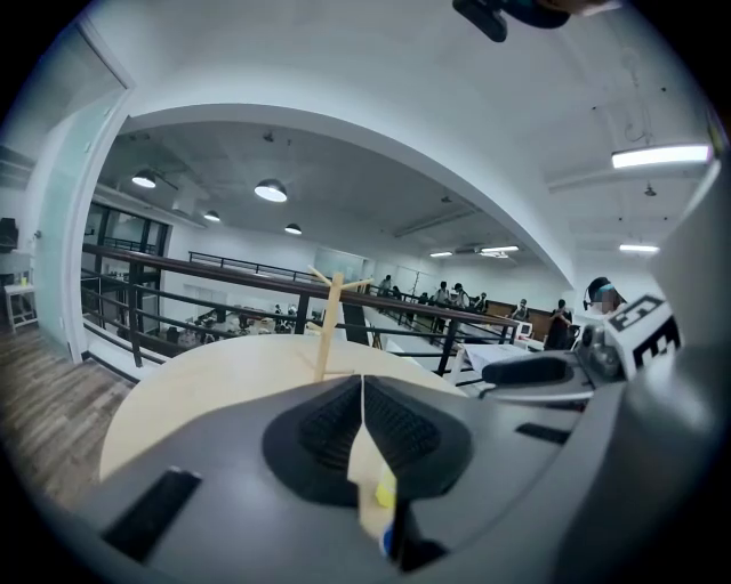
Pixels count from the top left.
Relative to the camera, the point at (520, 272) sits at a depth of 453 cm.
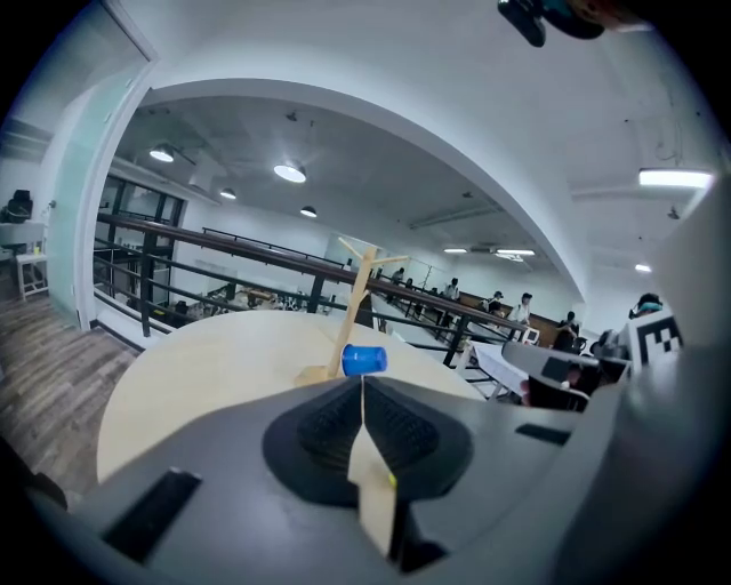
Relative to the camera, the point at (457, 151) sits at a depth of 101 cm.
